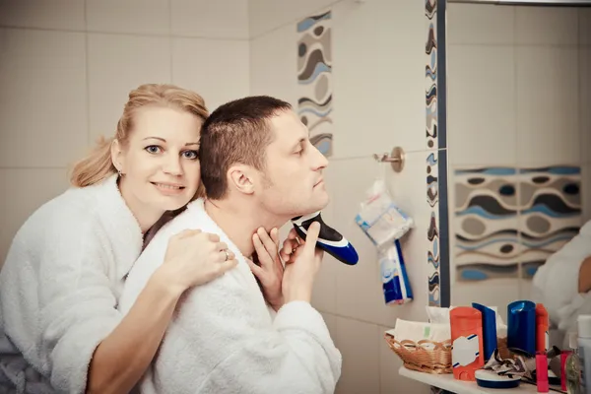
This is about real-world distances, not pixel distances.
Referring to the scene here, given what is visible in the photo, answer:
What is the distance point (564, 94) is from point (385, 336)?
659 mm

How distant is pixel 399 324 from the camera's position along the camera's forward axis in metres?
1.64

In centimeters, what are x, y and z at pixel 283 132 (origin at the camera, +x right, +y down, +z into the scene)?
(-2, -12, 138)

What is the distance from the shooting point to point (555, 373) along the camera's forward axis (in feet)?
4.95

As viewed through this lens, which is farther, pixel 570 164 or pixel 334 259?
pixel 334 259

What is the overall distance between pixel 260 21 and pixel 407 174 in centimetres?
65

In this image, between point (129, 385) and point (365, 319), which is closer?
point (129, 385)

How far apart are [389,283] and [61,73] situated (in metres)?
0.92

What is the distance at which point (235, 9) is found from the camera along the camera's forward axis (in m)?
2.07

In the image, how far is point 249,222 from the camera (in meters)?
1.42

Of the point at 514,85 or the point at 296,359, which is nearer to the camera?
the point at 296,359

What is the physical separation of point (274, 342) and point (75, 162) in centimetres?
65

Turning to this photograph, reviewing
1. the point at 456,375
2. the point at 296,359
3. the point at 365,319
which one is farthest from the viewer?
the point at 365,319

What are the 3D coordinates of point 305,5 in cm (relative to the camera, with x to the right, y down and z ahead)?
(3, -56, 216)

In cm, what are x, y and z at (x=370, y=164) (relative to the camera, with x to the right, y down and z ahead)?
(20, -9, 197)

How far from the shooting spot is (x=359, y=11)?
1989mm

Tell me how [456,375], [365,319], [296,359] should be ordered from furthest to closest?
[365,319] > [456,375] > [296,359]

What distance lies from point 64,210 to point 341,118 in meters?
0.88

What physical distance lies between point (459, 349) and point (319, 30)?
3.33 feet

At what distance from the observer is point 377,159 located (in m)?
1.86

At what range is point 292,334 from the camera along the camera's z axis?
1.31 m

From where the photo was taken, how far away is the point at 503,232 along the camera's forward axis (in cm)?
167

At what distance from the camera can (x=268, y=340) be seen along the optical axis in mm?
1255
